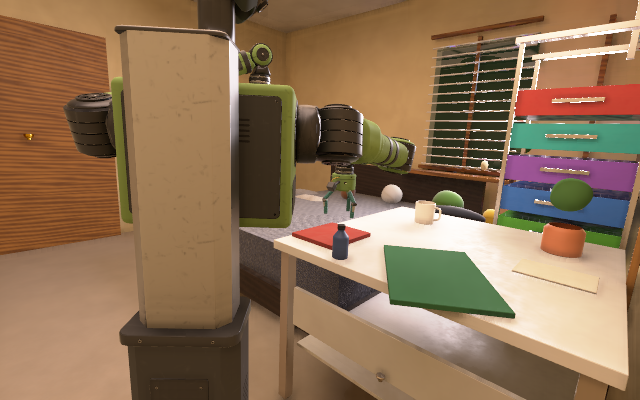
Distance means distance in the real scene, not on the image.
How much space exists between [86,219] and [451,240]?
3443mm

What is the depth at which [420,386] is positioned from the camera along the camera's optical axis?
943 mm

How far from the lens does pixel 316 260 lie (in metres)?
1.145

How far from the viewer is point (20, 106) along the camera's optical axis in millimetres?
2752

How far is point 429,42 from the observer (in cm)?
333.7

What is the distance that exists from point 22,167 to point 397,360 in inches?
136.70

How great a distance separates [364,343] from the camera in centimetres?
107.0

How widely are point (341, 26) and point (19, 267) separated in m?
4.100

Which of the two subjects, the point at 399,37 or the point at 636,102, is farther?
the point at 399,37

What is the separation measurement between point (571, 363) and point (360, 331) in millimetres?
571

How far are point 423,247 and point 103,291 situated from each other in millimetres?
2222

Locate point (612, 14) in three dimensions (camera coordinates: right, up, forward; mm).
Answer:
(2130, 1351, 2348)

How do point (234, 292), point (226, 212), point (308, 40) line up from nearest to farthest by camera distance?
point (226, 212), point (234, 292), point (308, 40)

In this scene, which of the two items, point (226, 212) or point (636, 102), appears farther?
point (636, 102)

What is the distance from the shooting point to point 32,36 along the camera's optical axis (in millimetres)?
2736

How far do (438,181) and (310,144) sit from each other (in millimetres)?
2928

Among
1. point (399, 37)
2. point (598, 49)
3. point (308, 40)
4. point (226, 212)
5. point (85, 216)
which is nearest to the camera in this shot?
point (226, 212)

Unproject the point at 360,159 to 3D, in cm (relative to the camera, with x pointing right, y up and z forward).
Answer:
(7.8, 7.8, 62.0)

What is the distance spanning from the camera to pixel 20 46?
2.693 metres

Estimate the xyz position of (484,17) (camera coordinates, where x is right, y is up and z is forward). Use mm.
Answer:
(1515, 1681, 2970)

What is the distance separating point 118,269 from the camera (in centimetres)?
263.4

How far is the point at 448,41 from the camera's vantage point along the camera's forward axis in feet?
10.526
